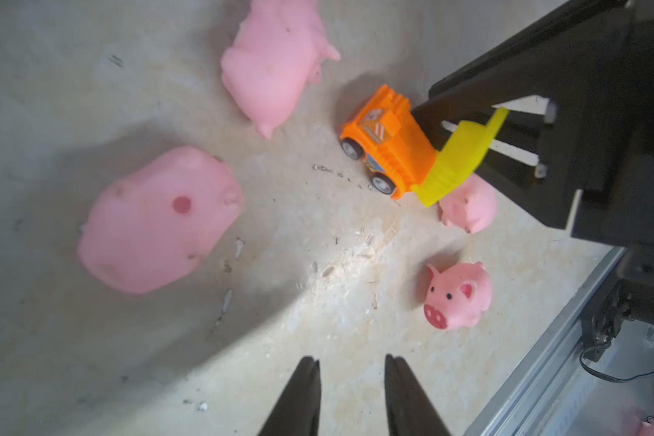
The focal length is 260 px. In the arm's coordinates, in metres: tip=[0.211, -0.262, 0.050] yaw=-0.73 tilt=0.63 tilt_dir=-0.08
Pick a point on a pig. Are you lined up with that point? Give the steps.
Pig: pixel (277, 52)
Where the gripper would land if lowered vertically: (305, 316)
Offset right in the picture ~ -0.019 m
Offset up in the picture ~ 0.096 m
Picture right, in the arm's axes = (cos(yaw), sin(yaw)) = (cos(-0.73), sin(-0.73)) = (0.745, -0.667)
Picture up, in the arm's axes = (-sin(yaw), cos(yaw)) = (0.667, 0.745)
Move = offset right * picture right + offset up * picture up = -0.019 * (0.745, -0.667) + 0.096 * (0.667, 0.745) = (0.050, 0.084) m
Target = tip + move = (0.211, -0.262) + (0.050, 0.084) = (0.261, -0.178) m
Distance to move = sqrt(0.050**2 + 0.084**2) = 0.098 m
Lined up (within 0.02 m)? 0.098 >= 0.02, so no
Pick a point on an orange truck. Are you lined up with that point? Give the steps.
Orange truck: pixel (384, 139)
Where the gripper would land if lowered vertically: (305, 316)
Offset right in the picture ~ 0.025 m
Offset up in the picture ~ 0.075 m
Picture right, in the arm's axes = (cos(yaw), sin(yaw)) = (cos(-0.73), sin(-0.73)) = (0.745, -0.667)
Picture up, in the arm's axes = (-sin(yaw), cos(yaw)) = (0.667, 0.745)
Move = offset right * picture right + offset up * picture up = 0.025 * (0.745, -0.667) + 0.075 * (0.667, 0.745) = (0.069, 0.039) m
Target = tip + move = (0.211, -0.262) + (0.069, 0.039) = (0.280, -0.223) m
Distance to move = sqrt(0.069**2 + 0.039**2) = 0.079 m
Lined up (within 0.02 m)? 0.079 >= 0.02, so no
